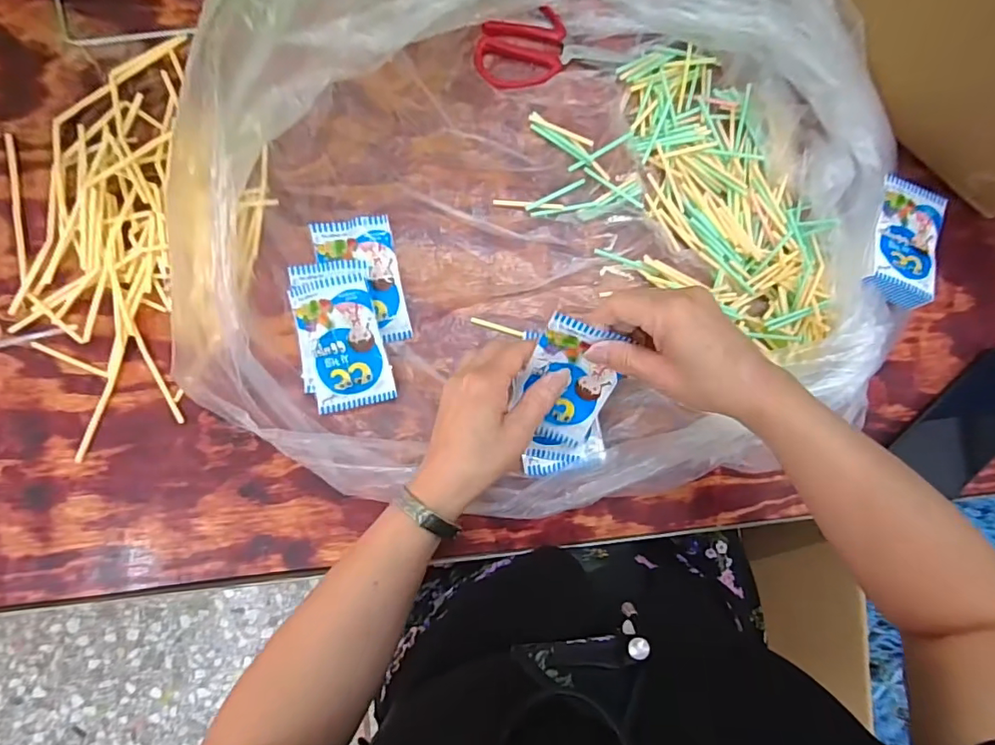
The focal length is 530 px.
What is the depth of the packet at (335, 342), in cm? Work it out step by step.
Edge pixels: (320, 273), (359, 409)
True size ≈ 11.7 cm
Size in the image = √((359 - 320)² + (409 - 273)²) = 141 px
Depth = focal length × true size / size in the image = 530 × 11.7 / 141 = 44.0 cm
